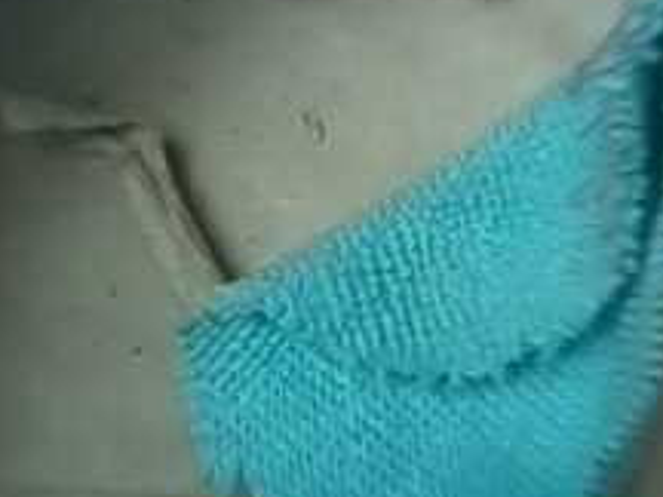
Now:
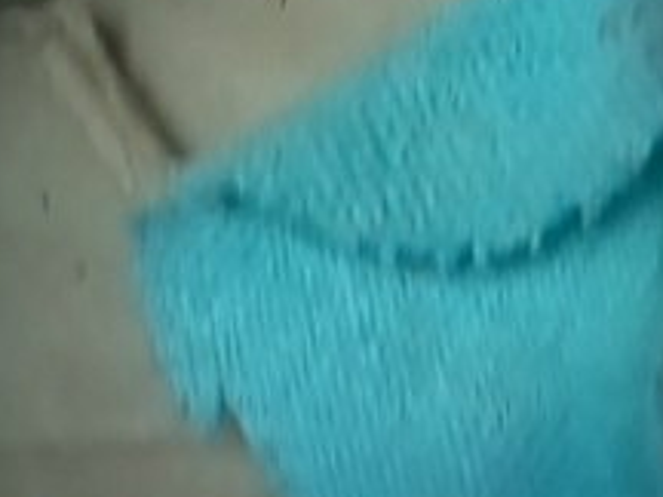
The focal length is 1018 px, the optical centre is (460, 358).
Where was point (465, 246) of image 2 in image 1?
[442, 371]
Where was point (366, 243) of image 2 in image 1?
[364, 361]
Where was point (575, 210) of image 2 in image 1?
[534, 349]
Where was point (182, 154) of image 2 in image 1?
[226, 266]
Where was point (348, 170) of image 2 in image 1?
[355, 301]
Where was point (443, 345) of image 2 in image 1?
[421, 445]
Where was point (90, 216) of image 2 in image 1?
[148, 303]
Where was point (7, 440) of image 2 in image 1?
[65, 479]
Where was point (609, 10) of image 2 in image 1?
[579, 185]
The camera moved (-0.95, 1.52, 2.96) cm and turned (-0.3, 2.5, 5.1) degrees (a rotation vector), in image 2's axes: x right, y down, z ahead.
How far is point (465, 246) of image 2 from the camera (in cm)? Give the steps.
In image 1: (442, 371)
Lens distortion: small
With the camera's turn undone = (442, 371) rotated by (0.3, -2.5, -5.1) degrees = (399, 369)
Parallax in y = 369 - 246 = 123 px
Pixels from centre = 369 - 358 = 11 px
Depth = (focal length × move down - pixels from centre × move ahead) / parallax = (1018 × 1.52 - 11 × 2.96) / 123 = (1547.36 - 32.56) / 123 = 1514.8 / 123 = 12.3 cm
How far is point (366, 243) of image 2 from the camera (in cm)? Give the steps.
In image 1: (364, 361)
Lens distortion: small
With the camera's turn undone = (364, 361) rotated by (0.3, -2.5, -5.1) degrees = (319, 366)
Parallax in y = 366 - 243 = 123 px
Pixels from centre = 366 - 358 = 8 px
Depth = (focal length × move down - pixels from centre × move ahead) / parallax = (1018 × 1.52 - 8 × 2.96) / 123 = (1547.36 - 23.68) / 123 = 1523.68 / 123 = 12.4 cm
